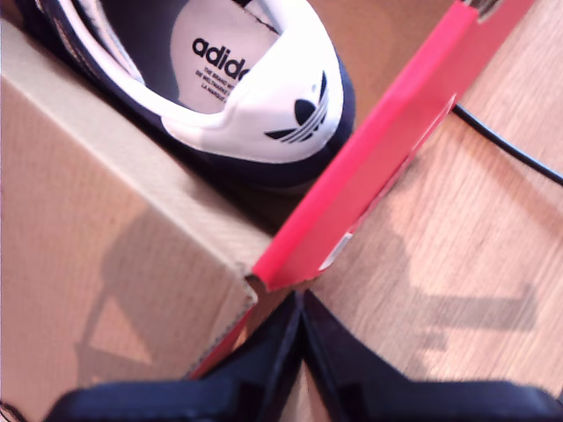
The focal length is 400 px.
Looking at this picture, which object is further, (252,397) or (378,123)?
(378,123)

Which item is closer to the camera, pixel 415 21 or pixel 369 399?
pixel 369 399

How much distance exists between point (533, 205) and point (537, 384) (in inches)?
3.17

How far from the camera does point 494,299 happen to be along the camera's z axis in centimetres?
18.5

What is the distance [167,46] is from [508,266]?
191 millimetres

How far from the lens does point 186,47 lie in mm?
191

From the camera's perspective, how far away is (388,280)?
0.197 m

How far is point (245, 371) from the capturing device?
82 millimetres

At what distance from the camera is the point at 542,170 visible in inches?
7.23

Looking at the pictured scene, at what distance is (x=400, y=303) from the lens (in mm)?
194

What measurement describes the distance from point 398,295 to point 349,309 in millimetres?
25

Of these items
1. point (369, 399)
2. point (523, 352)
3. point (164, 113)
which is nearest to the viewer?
point (369, 399)

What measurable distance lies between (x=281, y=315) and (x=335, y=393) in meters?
0.038

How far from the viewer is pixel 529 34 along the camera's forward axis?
0.636ft

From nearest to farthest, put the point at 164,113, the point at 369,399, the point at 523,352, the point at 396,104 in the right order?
1. the point at 369,399
2. the point at 396,104
3. the point at 164,113
4. the point at 523,352

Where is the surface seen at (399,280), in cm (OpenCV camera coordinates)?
(5.3, 3.0, 19.6)

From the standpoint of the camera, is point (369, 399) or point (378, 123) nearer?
point (369, 399)

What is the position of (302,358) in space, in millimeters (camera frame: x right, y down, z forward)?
(3, 41, 118)

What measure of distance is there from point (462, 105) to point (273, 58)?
119 millimetres

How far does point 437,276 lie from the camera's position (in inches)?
7.55

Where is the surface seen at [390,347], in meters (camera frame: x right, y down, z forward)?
(0.048, 0.062, 0.193)

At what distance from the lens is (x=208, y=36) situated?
18.9 centimetres
